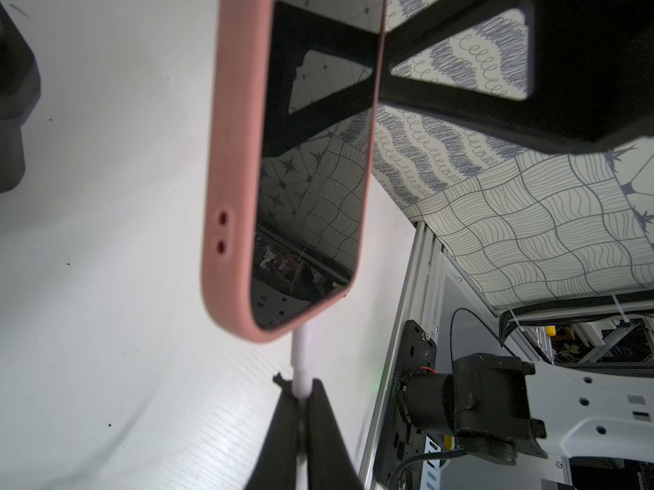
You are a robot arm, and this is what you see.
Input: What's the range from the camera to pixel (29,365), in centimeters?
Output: 15.5 centimeters.
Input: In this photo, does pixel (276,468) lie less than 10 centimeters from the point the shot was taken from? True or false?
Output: True.
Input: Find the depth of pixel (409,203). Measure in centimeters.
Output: 53.8 centimeters.
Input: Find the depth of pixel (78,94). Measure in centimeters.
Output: 21.6 centimeters.
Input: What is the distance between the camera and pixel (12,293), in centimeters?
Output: 15.7 centimeters.
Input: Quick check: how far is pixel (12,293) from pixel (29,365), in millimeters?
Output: 44 millimeters.
